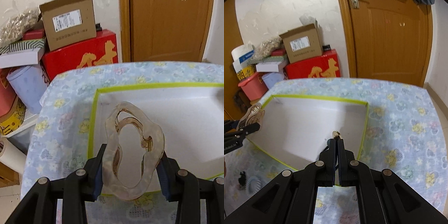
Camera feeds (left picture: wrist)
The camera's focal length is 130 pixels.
<question>What's the z-distance of the floral cloth located at (116,218) from the camera? I need it in inches. Roughly is fine.</question>
<answer>About 4 inches</answer>
<question>What's the z-distance of the spot at (185,139) from the camera? I need it in inches. Roughly is fine.</question>
<answer>About 6 inches</answer>
<question>What's the z-distance of the spot at (213,108) from the camera? I need it in inches. Roughly is fine.</question>
<answer>About 7 inches</answer>
<question>What's the z-distance of the white tray located at (186,120) from the camera? I need it in inches. Roughly is fine.</question>
<answer>About 7 inches</answer>
